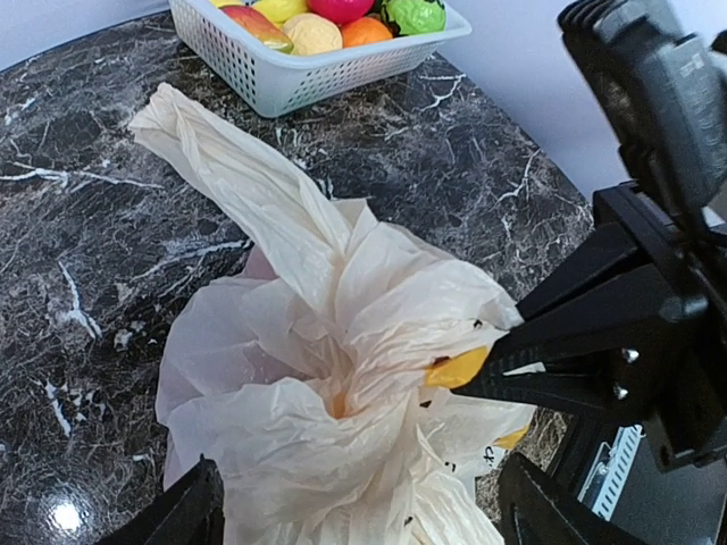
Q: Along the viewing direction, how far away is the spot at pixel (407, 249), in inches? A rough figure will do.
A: 5 inches, roughly.
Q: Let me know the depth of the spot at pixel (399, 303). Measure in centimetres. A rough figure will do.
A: Approximately 11 centimetres.
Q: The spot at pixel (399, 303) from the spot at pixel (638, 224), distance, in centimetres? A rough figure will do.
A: Best guess: 9 centimetres.
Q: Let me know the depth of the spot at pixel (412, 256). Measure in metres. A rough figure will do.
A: It's roughly 0.12 metres from the lens.
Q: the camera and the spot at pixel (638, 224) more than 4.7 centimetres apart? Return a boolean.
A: true
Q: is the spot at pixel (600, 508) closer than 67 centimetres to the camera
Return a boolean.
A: true
